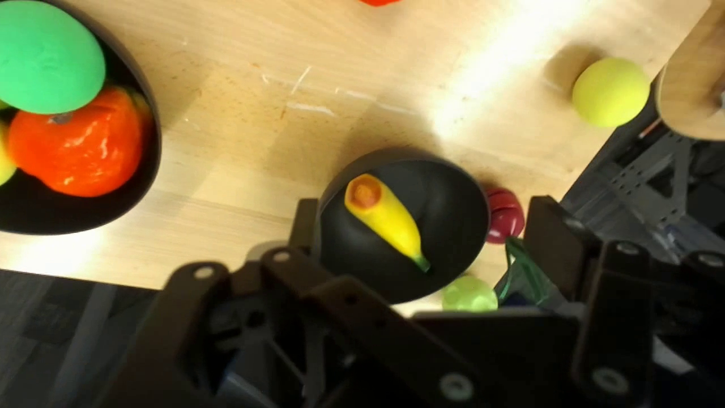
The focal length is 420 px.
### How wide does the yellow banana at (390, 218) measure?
It measures about 3.5 cm.

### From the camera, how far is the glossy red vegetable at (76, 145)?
Roughly 26.6 cm.

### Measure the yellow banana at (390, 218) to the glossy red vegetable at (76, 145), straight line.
The distance is about 23.4 cm.

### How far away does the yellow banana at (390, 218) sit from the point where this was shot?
Around 36.4 cm.

